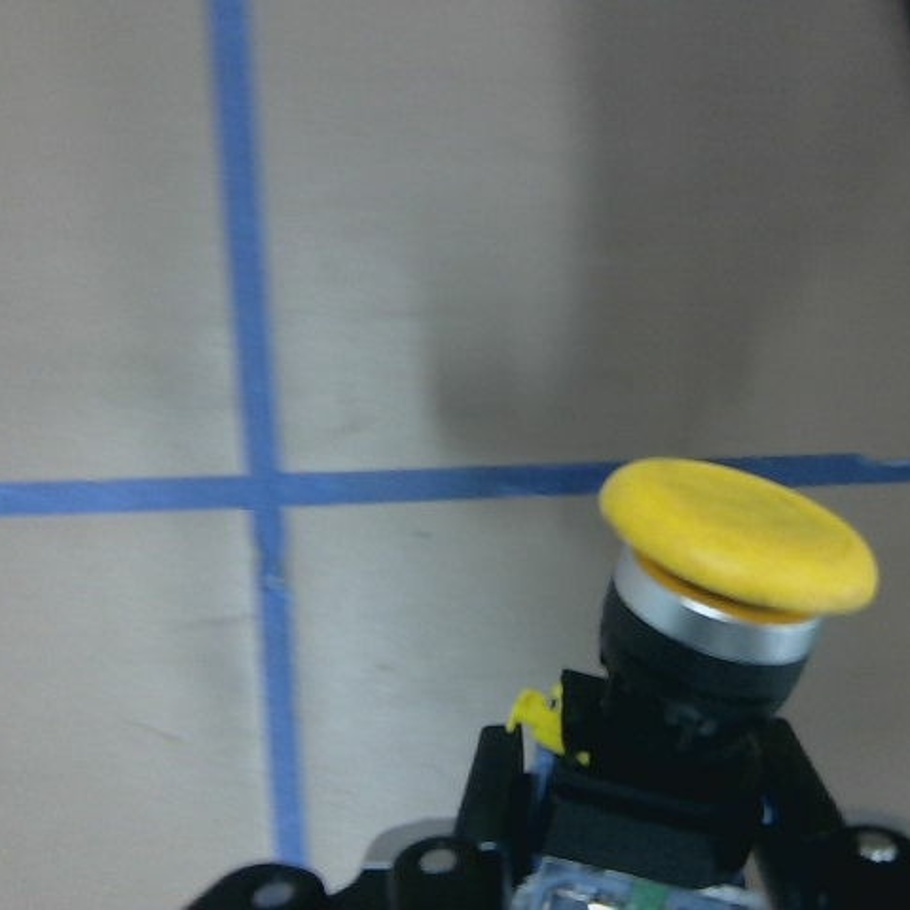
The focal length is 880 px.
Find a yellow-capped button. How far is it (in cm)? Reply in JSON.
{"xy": [744, 539], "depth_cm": 13.2}
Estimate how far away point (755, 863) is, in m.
0.136
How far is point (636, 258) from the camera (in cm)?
24.6
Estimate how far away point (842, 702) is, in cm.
28.7
